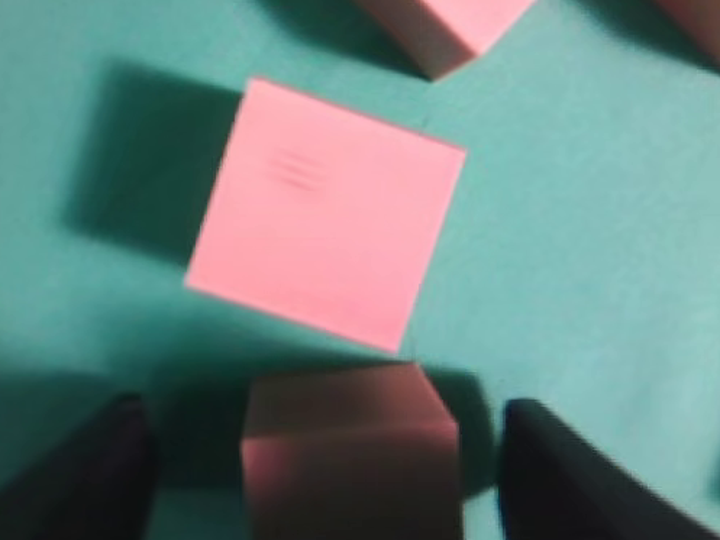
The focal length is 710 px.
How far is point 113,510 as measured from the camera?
0.099 metres

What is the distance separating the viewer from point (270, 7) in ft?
0.385

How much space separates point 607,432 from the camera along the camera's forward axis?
5.31 inches

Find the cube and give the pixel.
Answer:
(354,485)

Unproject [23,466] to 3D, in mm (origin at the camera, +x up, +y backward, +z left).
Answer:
(-34, -124, 59)

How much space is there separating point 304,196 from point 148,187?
39 mm

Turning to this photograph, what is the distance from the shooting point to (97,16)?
4.51 inches

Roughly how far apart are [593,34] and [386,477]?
8.3cm

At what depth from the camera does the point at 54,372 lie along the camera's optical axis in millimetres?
122

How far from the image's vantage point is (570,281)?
13.0cm

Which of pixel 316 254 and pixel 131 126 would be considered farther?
pixel 131 126

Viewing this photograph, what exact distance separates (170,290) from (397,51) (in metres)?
0.057

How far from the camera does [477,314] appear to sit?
0.129 meters

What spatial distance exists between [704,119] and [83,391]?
119 millimetres

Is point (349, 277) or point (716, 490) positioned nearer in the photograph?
point (349, 277)

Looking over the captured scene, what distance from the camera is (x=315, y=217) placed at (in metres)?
0.093

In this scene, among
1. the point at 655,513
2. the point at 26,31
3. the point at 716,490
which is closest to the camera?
the point at 655,513

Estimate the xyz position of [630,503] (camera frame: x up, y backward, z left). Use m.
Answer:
(-0.027, -0.087, -0.032)
